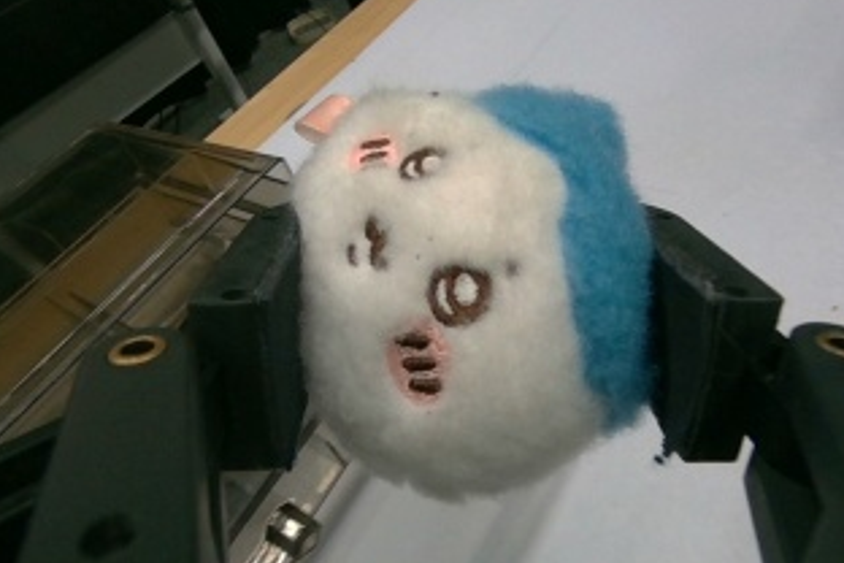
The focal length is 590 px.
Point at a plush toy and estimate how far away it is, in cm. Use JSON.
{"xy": [472, 307], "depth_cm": 7.4}
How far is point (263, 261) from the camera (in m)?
0.078
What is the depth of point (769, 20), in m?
0.373
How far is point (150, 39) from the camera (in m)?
1.548
